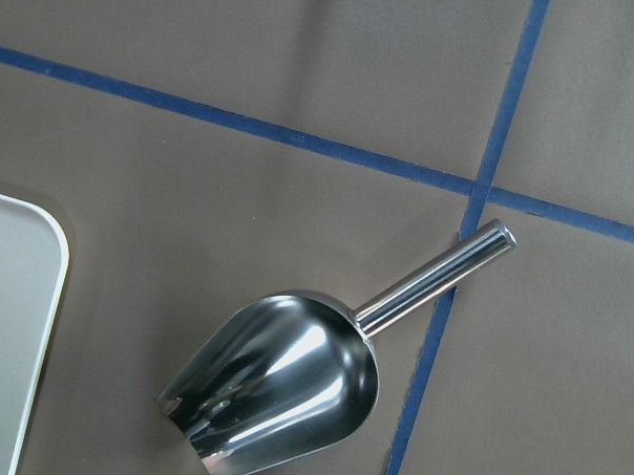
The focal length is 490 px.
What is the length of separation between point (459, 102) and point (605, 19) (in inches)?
3.97

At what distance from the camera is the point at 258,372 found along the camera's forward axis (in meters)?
0.292

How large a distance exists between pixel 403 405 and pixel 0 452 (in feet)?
0.909

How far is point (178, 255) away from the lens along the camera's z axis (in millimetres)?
318

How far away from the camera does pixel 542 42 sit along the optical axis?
0.985 ft

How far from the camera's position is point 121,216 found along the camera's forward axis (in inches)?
12.49

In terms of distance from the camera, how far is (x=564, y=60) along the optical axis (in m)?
0.301

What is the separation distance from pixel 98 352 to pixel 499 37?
1.080ft

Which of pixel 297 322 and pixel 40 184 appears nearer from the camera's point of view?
pixel 297 322

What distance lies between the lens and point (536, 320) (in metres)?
0.311

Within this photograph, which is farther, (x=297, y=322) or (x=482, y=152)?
(x=482, y=152)

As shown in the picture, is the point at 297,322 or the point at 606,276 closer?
the point at 297,322

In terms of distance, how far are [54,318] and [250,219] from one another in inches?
5.85

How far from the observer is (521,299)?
0.311m

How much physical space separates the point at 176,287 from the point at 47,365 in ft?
0.343

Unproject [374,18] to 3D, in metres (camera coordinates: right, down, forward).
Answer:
(0.036, -0.137, 0.304)

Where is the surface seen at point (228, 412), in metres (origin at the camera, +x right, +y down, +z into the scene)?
(-0.055, 0.109, 0.300)

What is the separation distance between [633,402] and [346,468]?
19.0 cm

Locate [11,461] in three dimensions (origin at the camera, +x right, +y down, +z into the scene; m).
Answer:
(-0.208, 0.153, 0.325)

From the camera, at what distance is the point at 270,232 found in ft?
1.033

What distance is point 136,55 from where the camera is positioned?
31.0cm
